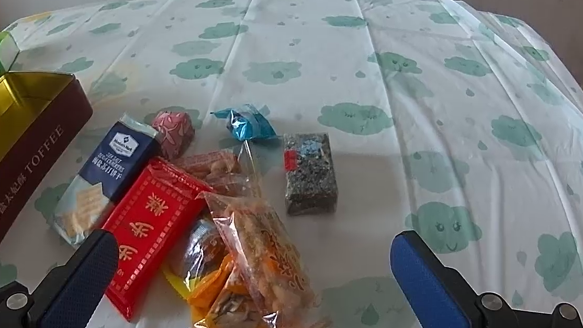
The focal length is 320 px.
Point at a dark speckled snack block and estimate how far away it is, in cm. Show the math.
Location: (309, 164)
Endpoints: (286, 175), (334, 171)
Size in the image = √((334 - 286)² + (175 - 171)²) = 48 px
Actual size ≈ 3.4 cm
Distance = focal length · actual size / size in the image = 320 · 3.4 / 48 = 22.7 cm
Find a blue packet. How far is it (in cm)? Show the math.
Location: (247, 124)
Endpoints: (232, 135), (258, 111)
Size in the image = √((258 - 232)² + (135 - 111)²) = 35 px
Actual size ≈ 3.1 cm
Distance = focal length · actual size / size in the image = 320 · 3.1 / 35 = 28.3 cm
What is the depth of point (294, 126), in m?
0.297
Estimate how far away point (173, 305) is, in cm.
18.8
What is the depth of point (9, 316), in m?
0.051
